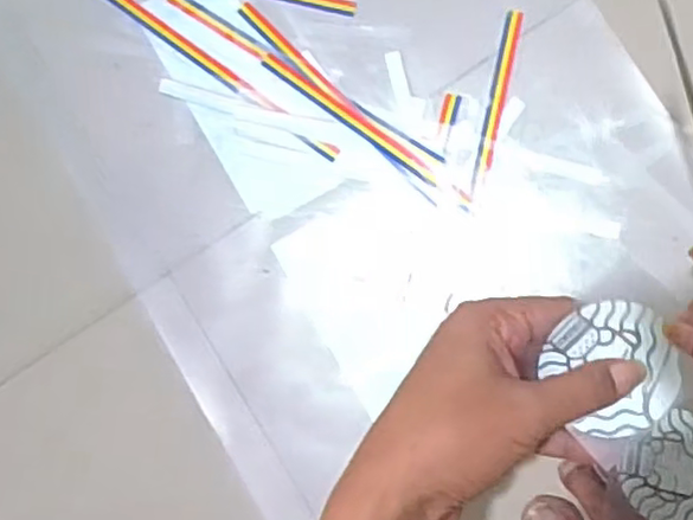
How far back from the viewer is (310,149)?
529 mm

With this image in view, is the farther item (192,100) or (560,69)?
(192,100)

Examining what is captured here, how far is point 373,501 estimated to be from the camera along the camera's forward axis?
326mm

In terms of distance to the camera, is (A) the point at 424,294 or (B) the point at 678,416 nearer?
(B) the point at 678,416

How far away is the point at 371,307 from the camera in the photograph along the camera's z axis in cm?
51.7

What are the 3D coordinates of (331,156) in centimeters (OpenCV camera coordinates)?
(-0.8, -6.8, 52.7)

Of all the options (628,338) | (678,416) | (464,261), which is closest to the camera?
(628,338)

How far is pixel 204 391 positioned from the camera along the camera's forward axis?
0.532m

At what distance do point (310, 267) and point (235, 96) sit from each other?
0.125 metres

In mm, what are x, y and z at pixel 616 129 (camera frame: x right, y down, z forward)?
(172, -82, 480)

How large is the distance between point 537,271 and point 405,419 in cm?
18.8

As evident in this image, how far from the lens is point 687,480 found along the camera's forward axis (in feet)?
1.451

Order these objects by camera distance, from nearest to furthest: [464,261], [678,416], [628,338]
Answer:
[628,338] → [678,416] → [464,261]

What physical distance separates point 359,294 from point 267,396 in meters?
0.091

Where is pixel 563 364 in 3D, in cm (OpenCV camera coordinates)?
(10.8, 5.2, 37.8)

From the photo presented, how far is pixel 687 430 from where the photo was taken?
0.450 m

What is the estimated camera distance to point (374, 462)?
33.5 cm

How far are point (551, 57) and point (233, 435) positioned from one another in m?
0.320

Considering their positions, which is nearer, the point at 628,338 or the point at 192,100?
the point at 628,338

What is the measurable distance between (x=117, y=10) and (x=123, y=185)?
124 millimetres

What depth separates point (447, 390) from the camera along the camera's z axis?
0.346 m

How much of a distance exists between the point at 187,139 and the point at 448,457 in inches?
12.11

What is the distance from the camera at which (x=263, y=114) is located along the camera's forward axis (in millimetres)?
535
